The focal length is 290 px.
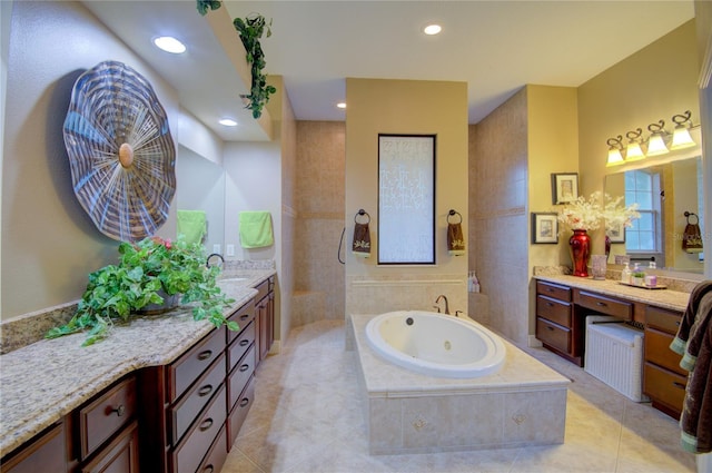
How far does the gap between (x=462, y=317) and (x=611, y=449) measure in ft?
4.70

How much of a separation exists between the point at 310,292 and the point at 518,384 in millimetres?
3083

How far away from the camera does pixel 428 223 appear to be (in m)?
3.37

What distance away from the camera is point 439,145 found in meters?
3.31

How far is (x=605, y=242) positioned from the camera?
314 centimetres

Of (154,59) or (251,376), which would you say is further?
(251,376)

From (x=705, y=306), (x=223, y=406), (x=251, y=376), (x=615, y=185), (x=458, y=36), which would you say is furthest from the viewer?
(x=615, y=185)

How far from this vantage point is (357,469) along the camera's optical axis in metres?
1.63

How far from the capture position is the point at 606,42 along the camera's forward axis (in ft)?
8.73

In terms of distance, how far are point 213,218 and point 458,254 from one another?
2.66 m

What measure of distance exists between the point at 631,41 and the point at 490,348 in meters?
3.02

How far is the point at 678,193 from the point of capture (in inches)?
99.4

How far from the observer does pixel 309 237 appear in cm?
445

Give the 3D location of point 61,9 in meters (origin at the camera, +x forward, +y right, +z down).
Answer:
(1.22, -1.22, -0.94)

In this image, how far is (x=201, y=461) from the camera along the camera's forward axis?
132cm

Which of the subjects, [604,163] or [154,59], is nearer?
[154,59]

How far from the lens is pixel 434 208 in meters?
3.35

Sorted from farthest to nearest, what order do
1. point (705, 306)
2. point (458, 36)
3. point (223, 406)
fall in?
point (458, 36)
point (223, 406)
point (705, 306)

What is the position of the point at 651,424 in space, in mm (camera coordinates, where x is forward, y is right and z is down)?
(2020, 2027, 1291)

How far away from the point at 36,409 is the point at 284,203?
2.84 metres

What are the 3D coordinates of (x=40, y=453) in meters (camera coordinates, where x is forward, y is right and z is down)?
(0.65, -0.70, 0.48)

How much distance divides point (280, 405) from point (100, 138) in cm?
203

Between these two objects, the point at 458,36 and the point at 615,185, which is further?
the point at 615,185
